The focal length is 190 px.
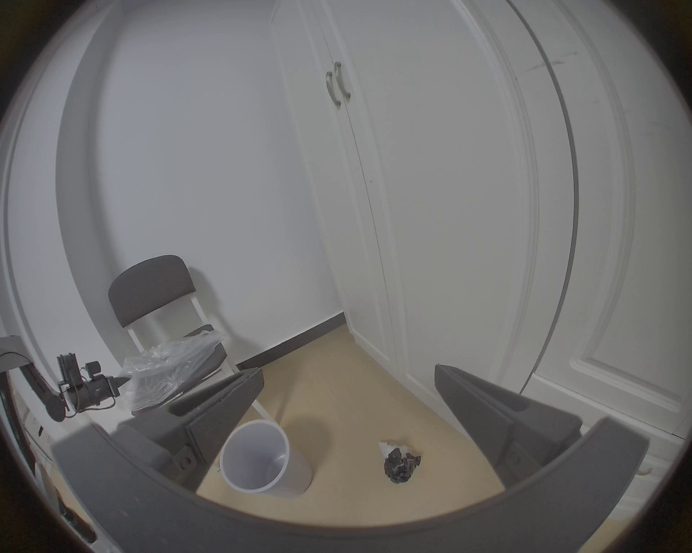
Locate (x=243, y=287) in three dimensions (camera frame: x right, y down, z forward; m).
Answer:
(-0.526, 0.049, 0.879)

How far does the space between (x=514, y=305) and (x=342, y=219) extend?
0.51 m

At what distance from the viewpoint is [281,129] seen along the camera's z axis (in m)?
0.78

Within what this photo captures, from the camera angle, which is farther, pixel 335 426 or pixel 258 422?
pixel 335 426

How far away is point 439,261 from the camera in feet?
1.09

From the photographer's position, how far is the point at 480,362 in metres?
0.31

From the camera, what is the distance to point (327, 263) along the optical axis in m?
1.08

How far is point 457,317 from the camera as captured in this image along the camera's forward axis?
338 mm

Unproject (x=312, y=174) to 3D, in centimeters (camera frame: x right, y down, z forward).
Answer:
(-12.5, -39.5, 64.4)

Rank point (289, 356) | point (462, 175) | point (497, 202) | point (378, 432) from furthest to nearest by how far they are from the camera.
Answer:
point (289, 356)
point (378, 432)
point (462, 175)
point (497, 202)

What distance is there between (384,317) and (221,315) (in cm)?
81.7

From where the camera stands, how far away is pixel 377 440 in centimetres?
53.0

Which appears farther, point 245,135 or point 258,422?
point 245,135

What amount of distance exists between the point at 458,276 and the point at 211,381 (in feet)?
2.38

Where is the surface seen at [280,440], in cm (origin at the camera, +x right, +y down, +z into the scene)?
(-22.0, 54.7, 47.8)

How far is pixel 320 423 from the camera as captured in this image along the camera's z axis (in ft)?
2.08

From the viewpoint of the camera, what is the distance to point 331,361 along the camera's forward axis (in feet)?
3.15

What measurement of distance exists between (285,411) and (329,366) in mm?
321

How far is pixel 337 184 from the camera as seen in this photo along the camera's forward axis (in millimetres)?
532

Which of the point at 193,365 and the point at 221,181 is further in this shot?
the point at 221,181

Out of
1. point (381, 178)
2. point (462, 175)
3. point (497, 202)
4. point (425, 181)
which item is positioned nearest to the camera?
point (497, 202)

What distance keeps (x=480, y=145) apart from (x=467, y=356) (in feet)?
1.29

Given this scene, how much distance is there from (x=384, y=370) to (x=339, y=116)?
98.5 cm
